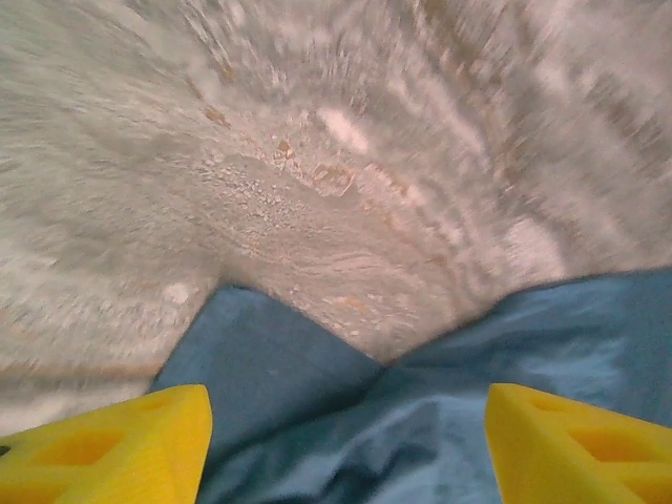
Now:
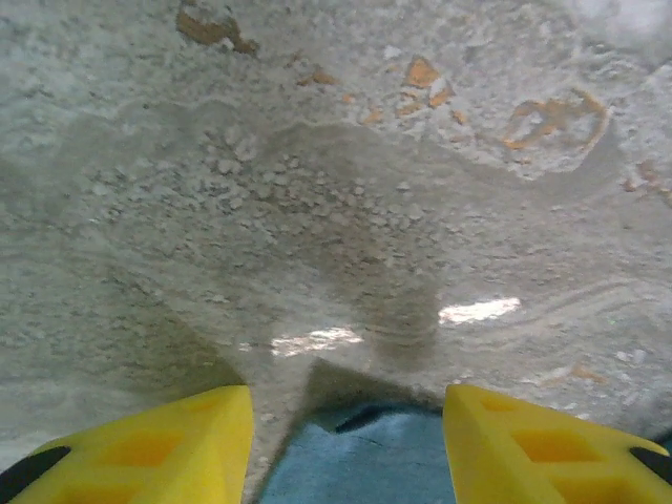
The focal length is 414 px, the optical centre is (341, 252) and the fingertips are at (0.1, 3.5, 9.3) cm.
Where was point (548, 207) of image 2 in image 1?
[331, 209]
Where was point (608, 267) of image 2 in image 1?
[359, 244]
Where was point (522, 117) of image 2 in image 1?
[320, 170]
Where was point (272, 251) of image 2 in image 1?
[218, 201]
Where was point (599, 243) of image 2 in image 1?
[353, 231]
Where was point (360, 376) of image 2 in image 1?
[245, 276]
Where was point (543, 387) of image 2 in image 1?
[334, 307]
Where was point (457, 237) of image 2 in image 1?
[294, 214]
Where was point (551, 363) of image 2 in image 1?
[337, 292]
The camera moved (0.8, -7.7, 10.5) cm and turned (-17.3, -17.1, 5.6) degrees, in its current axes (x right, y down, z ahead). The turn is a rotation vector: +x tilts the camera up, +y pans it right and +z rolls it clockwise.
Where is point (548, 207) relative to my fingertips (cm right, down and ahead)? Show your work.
In image 1: (331, 209)
Lens distortion: small
With the camera's turn undone = (331, 209) rotated by (17.3, 17.1, -5.6) degrees = (451, 64)
Parallax in y = 64 - 207 = -143 px
Pixels from centre = 64 - 252 = -188 px
Depth = (focal length * move down - pixels from centre * move ahead) / parallax = (414 * (-7.7) - (-188) * 10.5) / (-143) = (-3187.8 - (-1974)) / (-143) = -1213.8 / (-143) = 8.5 cm
Right of the camera = (x - centre x) * depth / focal length = (548 - 341) * 8.5 / 414 = 4.2 cm
Down from the camera = (y - centre y) * depth / focal length = (207 - 252) * 8.5 / 414 = -0.9 cm
From the fingertips = (right, down, depth) - fingertips = (4.2, -0.9, 8.5) - (0.1, 3.5, 9.3) = (4.1, -4.4, -0.8) cm
Between the fingers? no
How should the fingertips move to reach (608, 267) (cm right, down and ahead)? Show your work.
In image 1: (359, 244)
Lens distortion: small
With the camera's turn undone = (359, 244) rotated by (17.3, 17.1, -5.6) degrees = (486, 100)
Parallax in y = 100 - 267 = -167 px
Pixels from centre = 100 - 252 = -152 px
Depth = (focal length * move down - pixels from centre * move ahead) / parallax = (414 * (-7.7) - (-152) * 10.5) / (-167) = (-3187.8 - (-1596)) / (-167) = -1591.8 / (-167) = 9.5 cm
Right of the camera = (x - centre x) * depth / focal length = (608 - 341) * 9.5 / 414 = 6.1 cm
Down from the camera = (y - centre y) * depth / focal length = (267 - 252) * 9.5 / 414 = 0.3 cm
From the fingertips = (right, down, depth) - fingertips = (6.1, 0.3, 9.5) - (0.1, 3.5, 9.3) = (6.0, -3.2, 0.2) cm
Between the fingers? no
